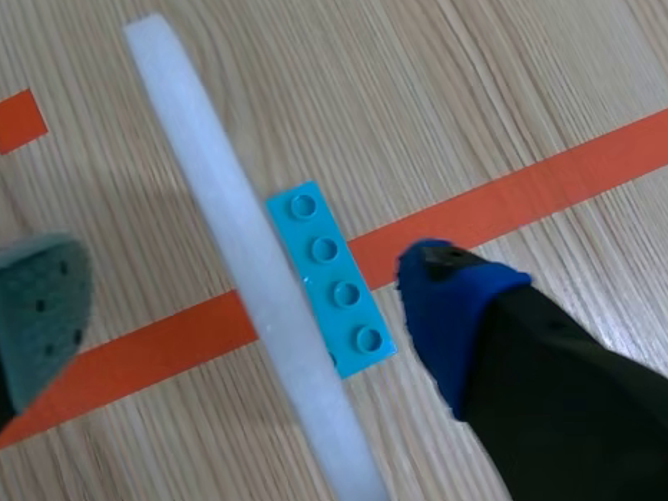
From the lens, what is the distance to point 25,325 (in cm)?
10.4

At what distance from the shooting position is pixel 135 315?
7.97 inches

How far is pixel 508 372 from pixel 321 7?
17.8cm

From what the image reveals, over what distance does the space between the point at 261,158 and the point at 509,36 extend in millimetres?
112

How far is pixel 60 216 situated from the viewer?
0.676ft

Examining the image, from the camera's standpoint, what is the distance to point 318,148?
0.217m

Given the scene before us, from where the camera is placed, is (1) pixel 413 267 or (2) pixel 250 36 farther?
(2) pixel 250 36

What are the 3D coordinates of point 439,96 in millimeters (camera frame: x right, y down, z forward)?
(41, -60, 223)

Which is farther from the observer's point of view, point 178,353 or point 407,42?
point 407,42

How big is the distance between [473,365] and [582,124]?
0.154 meters

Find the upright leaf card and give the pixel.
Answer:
(205,147)

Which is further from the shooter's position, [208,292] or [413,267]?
[208,292]

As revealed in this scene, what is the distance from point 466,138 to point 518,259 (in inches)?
1.98

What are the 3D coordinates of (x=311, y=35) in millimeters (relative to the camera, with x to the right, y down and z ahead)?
(-9, -86, 223)

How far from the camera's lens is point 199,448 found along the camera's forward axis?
0.197 m

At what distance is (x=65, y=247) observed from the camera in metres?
0.115

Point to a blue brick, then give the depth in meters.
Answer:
(331, 292), 0.199 meters

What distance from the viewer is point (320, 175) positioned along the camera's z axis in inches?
8.46

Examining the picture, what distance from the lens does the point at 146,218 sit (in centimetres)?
20.8
